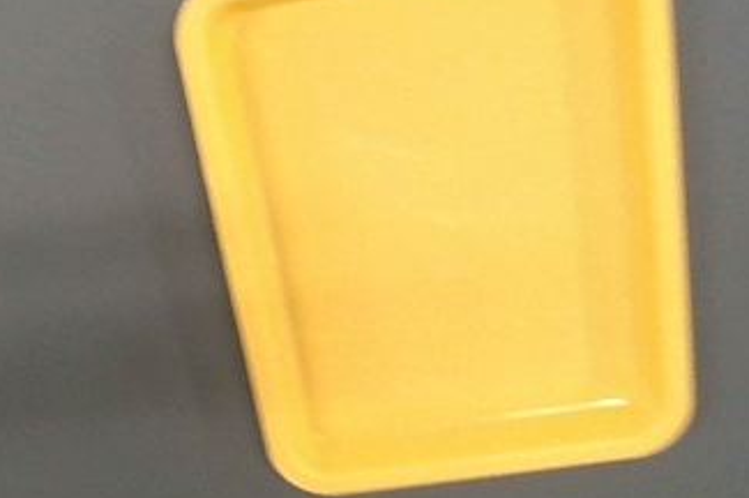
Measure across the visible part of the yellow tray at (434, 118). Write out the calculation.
Actual size ≈ 26.7 cm
Edge pixels: (223, 250), (681, 168)
Size in pixels = √((681 − 223)² + (250 − 168)²) = 465 px
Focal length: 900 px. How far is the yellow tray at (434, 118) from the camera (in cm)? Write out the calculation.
Distance from the camera = focal length × actual size ÷ size in pixels = 900 × 26.7 ÷ 465 = 51.7 cm
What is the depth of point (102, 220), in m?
0.565
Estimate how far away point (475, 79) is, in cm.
51.8
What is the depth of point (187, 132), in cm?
54.3
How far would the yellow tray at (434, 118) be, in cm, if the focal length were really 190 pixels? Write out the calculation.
Distance from the camera = focal length × actual size ÷ size in pixels = 190 × 26.7 ÷ 465 = 10.9 cm
